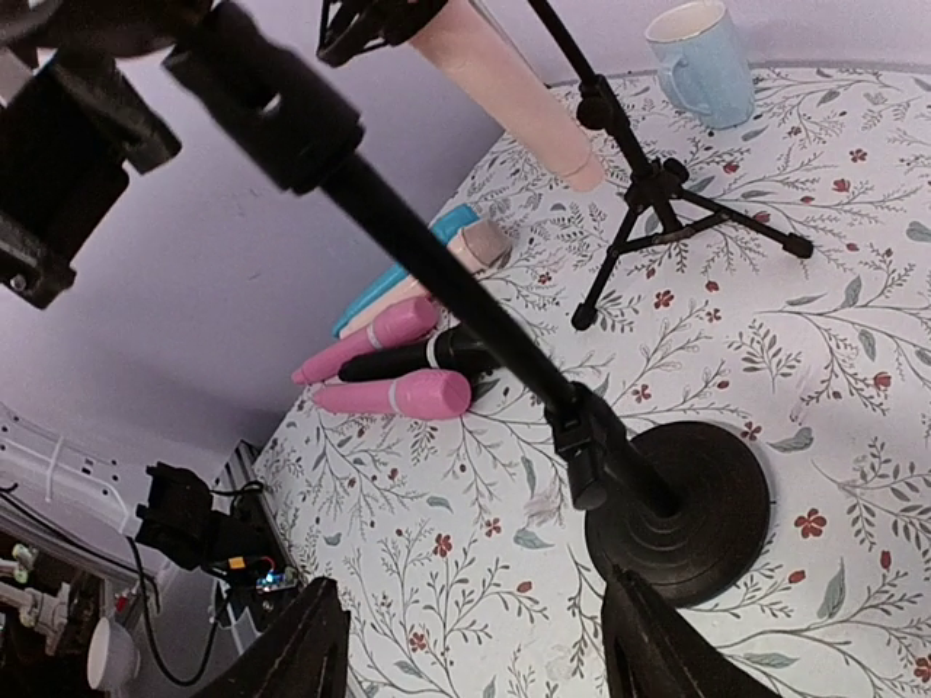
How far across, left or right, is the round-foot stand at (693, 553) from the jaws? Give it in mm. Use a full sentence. To line the gripper up with the round-foot stand at (693, 553), it needs to move 120 millimeters right.
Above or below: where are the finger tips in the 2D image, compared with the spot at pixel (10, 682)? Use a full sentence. In the 2D image, the finger tips are above the spot at pixel (10, 682).
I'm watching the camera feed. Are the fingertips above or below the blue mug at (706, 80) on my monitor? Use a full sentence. In the shot, the fingertips are below the blue mug at (706, 80).
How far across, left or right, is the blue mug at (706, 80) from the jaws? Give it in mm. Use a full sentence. To line the gripper up with the blue mug at (706, 80), it needs to move 210 millimeters right.
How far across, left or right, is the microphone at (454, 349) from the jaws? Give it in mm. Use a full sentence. To line the gripper up with the microphone at (454, 349), it needs to move 10 millimeters left.
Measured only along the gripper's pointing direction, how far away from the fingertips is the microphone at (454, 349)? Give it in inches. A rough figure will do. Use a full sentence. The microphone at (454, 349) lies ahead of the gripper tips, along the gripper axis, by 12 inches.
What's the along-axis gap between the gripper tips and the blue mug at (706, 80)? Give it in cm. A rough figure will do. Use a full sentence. Projected onto the approach axis, the distance from the fingertips to the blue mug at (706, 80) comes to 36 centimeters.
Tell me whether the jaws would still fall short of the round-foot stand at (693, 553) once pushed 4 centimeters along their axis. yes
